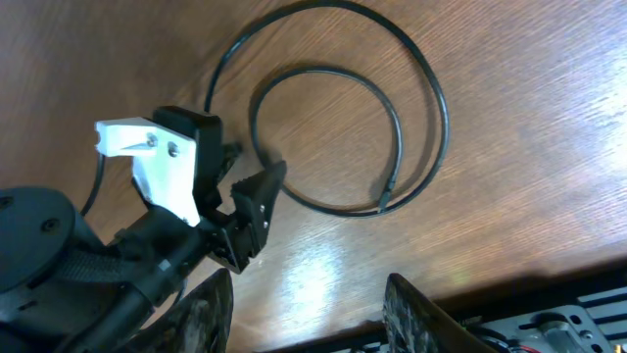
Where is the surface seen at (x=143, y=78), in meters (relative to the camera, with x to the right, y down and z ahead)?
(-0.176, -0.101, 0.333)

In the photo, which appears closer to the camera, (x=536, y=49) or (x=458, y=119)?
(x=536, y=49)

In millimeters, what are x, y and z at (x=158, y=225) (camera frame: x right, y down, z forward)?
(-107, 35, 223)

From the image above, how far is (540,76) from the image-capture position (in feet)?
0.710

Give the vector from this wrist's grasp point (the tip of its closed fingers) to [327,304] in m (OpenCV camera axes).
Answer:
(0.021, 0.128, 0.305)

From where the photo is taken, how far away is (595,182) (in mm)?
235

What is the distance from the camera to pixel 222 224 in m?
0.226

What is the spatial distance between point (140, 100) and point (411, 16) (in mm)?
290

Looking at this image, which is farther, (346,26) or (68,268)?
(346,26)

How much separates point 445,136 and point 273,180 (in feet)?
0.481

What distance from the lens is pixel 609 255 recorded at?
0.840 ft

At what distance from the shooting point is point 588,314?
253 mm

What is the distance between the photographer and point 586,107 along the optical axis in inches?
8.48

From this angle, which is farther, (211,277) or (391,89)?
(391,89)

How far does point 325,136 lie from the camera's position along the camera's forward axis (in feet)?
0.960

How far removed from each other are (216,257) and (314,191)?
119 mm

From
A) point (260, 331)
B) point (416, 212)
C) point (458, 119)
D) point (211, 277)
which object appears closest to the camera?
point (211, 277)

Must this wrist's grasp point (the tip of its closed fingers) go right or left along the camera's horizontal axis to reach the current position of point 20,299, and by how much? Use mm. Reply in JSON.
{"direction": "left", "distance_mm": 126}

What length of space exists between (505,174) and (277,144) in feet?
0.657

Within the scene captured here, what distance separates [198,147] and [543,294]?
316 millimetres

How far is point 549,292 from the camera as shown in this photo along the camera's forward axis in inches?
11.08

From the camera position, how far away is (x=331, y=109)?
27.9 centimetres

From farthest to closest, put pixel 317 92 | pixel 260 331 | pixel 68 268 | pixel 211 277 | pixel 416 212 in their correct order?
pixel 260 331 → pixel 416 212 → pixel 317 92 → pixel 68 268 → pixel 211 277

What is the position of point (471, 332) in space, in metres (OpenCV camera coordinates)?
(0.151, 0.148, 0.296)

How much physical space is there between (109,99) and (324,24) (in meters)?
0.272

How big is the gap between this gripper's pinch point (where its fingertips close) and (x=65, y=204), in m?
0.139

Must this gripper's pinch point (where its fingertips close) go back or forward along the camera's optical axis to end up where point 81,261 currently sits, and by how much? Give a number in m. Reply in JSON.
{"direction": "forward", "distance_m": 0.062}
